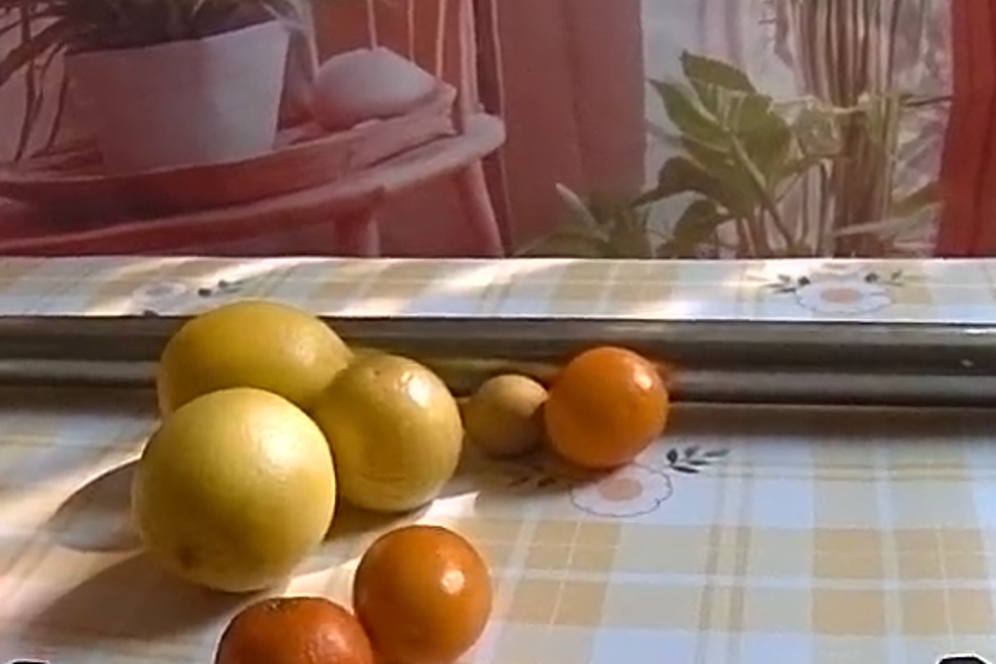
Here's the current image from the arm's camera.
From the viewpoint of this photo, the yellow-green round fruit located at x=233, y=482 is 327 millimetres away.
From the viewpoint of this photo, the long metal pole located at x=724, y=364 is 408 millimetres away.
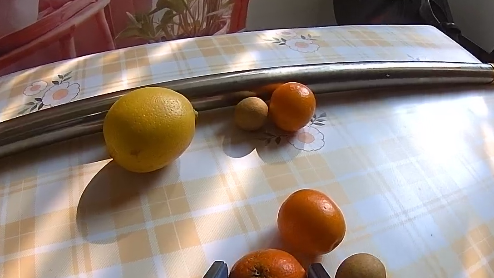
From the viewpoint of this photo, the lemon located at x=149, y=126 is 186 millimetres away.
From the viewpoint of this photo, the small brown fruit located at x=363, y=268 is 168 millimetres away.
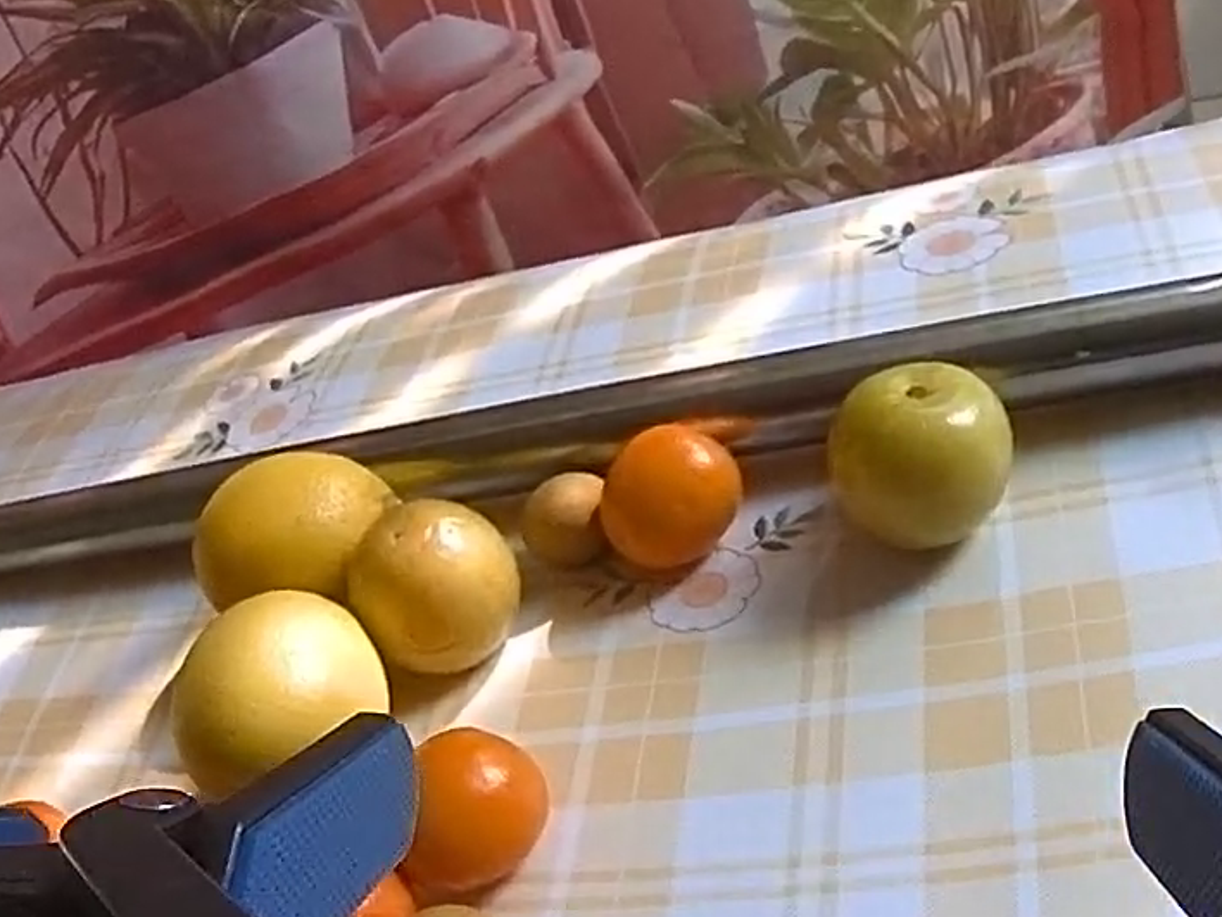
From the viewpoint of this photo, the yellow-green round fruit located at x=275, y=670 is 284 millimetres away.
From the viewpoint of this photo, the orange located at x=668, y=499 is 330 millimetres away.
